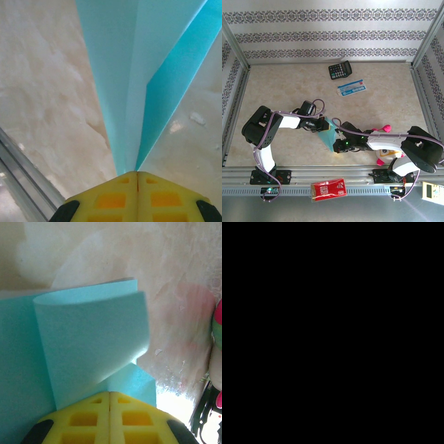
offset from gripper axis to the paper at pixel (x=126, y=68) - left 0.005 metres, then up 0.051 metres
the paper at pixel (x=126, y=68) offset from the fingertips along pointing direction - 0.028 metres
